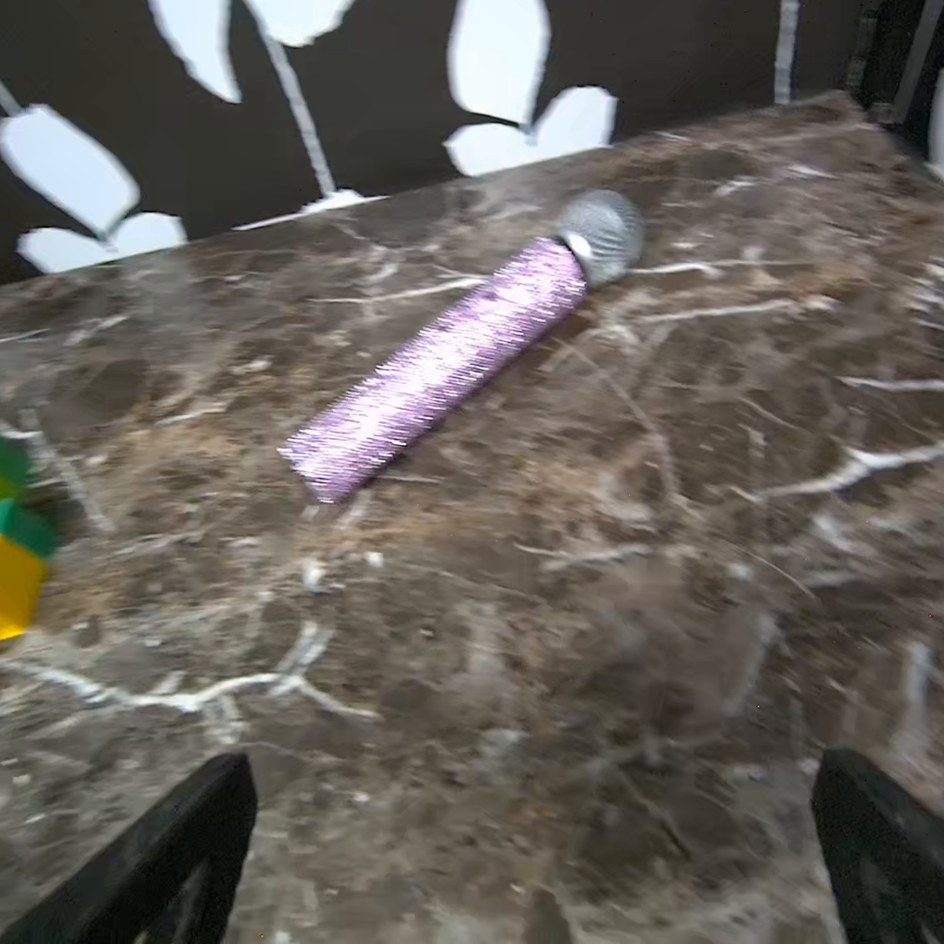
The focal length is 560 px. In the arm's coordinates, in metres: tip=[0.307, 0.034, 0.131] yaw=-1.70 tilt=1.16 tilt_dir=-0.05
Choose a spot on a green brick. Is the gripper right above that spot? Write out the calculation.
Green brick: at (2, 517)
Going straight down, the gripper lands at: (590, 867)
Error right in the picture ≈ -0.290 m
Error up in the picture ≈ 0.137 m
Picture right, in the arm's axes = (cos(yaw), sin(yaw)) = (cos(-1.70), sin(-1.70)) = (-0.129, -0.992)
Picture up, in the arm's axes = (-sin(yaw), cos(yaw)) = (0.992, -0.129)
Move = error right × picture right + error up × picture up = -0.290 × (-0.129, -0.992) + 0.137 × (0.992, -0.129) = (0.173, 0.270) m
Target = tip + move = (0.307, 0.034) + (0.173, 0.270) = (0.480, 0.304) m
Distance to move = √(0.173² + 0.270²) = 0.321 m
Lined up (within 0.02 m)? 0.321 ≥ 0.02, so no
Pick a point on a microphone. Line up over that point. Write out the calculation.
Microphone: at (536, 288)
Going straight down, the gripper lands at: (590, 867)
Error right in the picture ≈ -0.010 m
Error up in the picture ≈ 0.244 m
Picture right, in the arm's axes = (cos(yaw), sin(yaw)) = (cos(-1.70), sin(-1.70)) = (-0.129, -0.992)
Picture up, in the arm's axes = (-sin(yaw), cos(yaw)) = (0.992, -0.129)
Move = error right × picture right + error up × picture up = -0.010 × (-0.129, -0.992) + 0.244 × (0.992, -0.129) = (0.243, -0.022) m
Target = tip + move = (0.307, 0.034) + (0.243, -0.022) = (0.550, 0.012) m
Distance to move = √(0.243² + (-0.022)²) = 0.244 m
Lined up before the move (within 0.02 m)? 0.244 ≥ 0.02, so no
